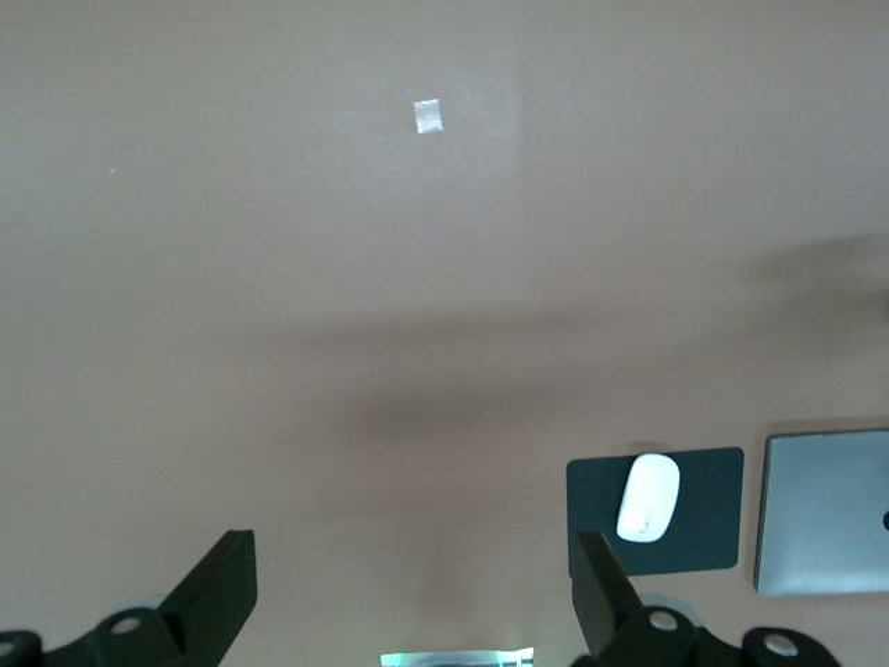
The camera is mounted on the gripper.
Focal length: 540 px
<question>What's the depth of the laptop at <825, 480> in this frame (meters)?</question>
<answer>0.626 meters.</answer>
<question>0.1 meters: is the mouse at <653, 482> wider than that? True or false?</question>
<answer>False.</answer>
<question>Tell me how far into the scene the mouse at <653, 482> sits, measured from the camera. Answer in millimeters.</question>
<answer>Looks like 615 millimeters.</answer>
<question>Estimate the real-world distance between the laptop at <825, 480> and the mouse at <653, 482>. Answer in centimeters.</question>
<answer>20.8 centimeters or so.</answer>
